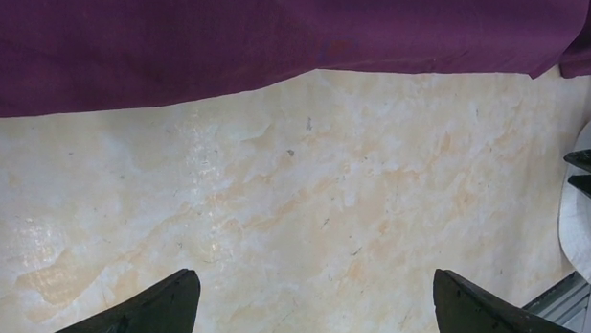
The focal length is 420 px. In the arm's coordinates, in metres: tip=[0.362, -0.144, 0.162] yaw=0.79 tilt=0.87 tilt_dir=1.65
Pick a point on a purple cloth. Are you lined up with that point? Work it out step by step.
Purple cloth: at (23, 51)
Spot straight below the gripper: (173, 203)
Error right in the picture: about -0.070 m
Error up in the picture: about 0.080 m
Picture right, in the arm's axes = (cos(yaw), sin(yaw)) = (cos(0.79), sin(0.79)) = (0.704, 0.710)
Picture up, in the arm's axes = (-sin(yaw), cos(yaw)) = (-0.710, 0.704)
Move = error right * picture right + error up * picture up = -0.070 * (0.704, 0.710) + 0.080 * (-0.710, 0.704) = (-0.106, 0.007) m
New position = tip + move = (0.362, -0.144) + (-0.106, 0.007) = (0.256, -0.137) m
Distance to move = sqrt((-0.106)^2 + 0.007^2) = 0.106 m
Lined up (within 0.02 m)? 0.106 >= 0.02, so no
